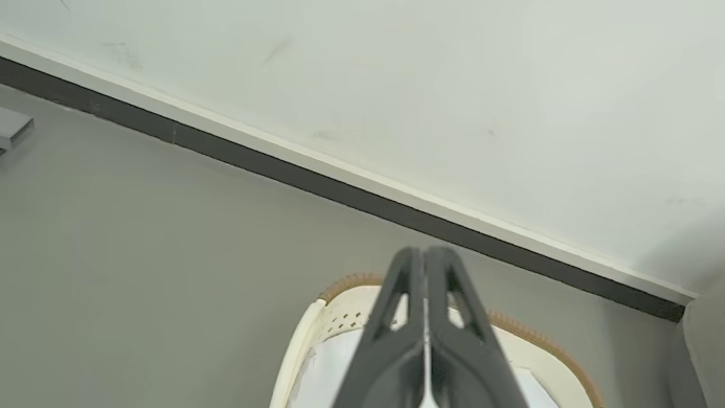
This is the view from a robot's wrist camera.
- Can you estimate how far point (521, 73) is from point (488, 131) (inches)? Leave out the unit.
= 3.4
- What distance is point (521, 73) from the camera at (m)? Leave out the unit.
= 0.590
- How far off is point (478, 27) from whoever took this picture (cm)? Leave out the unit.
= 56.4
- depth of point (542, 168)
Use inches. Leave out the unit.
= 26.4
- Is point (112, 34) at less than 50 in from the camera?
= yes
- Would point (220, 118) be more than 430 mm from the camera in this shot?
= yes
